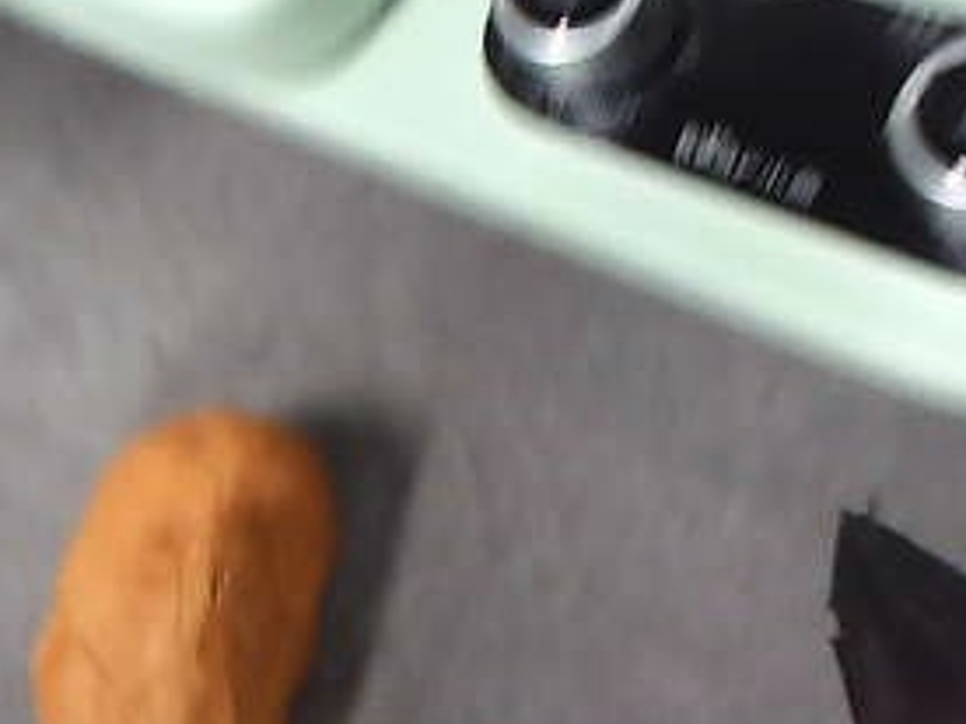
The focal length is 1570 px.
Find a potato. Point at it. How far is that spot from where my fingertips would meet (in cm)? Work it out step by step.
Where the fingertips would meet: at (349, 576), depth ≈ 12.3 cm
Potato: at (187, 606), depth ≈ 32.7 cm
Forward = object depth - fingertip depth = 32.7 - 12.3 = 20.4 cm
Right of the fingertips ≈ -3.2 cm
Down from the fingertips ≈ 5.5 cm
Total distance = √(forward² + right² + down²) = √(20.4² + (-3.2)² + 5.5²) = 21.4 cm
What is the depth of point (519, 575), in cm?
35.0
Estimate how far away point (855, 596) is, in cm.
11.7
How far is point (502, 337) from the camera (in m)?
0.375
